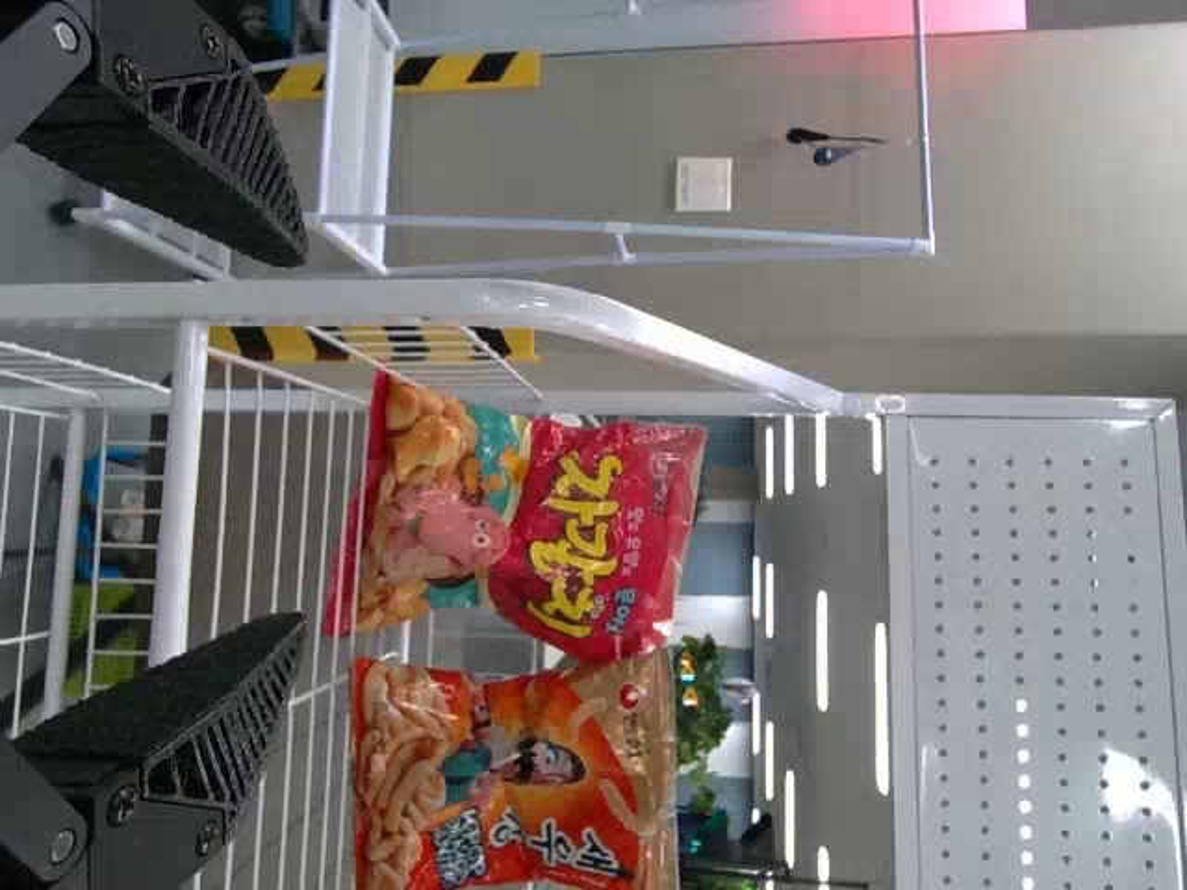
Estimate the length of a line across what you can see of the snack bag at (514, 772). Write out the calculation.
Actual span ≈ 19.5 cm
Opposite edges: (355, 774), (674, 770)
Span in pixels = √((674 − 355)² + (774 − 770)²) = 319 px
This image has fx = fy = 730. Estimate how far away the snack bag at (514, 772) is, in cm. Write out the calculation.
Distance = focal length × actual span / span in pixels = 730 × 19.5 / 319 = 44.6 cm
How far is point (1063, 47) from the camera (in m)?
1.526
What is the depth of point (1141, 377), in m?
1.657
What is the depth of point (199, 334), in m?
0.292
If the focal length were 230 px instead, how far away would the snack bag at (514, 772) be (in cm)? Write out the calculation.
Distance = focal length × actual span / span in pixels = 230 × 19.5 / 319 = 14.1 cm
